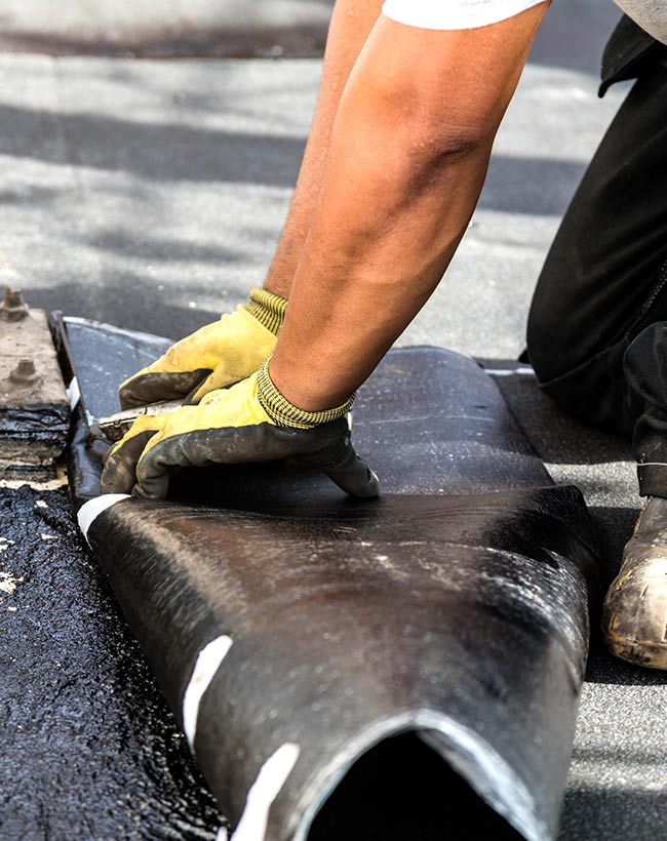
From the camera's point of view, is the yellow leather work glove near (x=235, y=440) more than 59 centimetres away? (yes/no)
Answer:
Yes.
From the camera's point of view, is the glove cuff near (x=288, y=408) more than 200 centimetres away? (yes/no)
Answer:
No.
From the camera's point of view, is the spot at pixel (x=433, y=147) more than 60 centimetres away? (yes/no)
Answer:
Yes.
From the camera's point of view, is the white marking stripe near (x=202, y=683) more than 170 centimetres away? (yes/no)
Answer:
No.
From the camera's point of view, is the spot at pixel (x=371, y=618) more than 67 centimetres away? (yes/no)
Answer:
Yes.
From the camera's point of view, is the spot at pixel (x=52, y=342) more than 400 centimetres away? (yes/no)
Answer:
No.
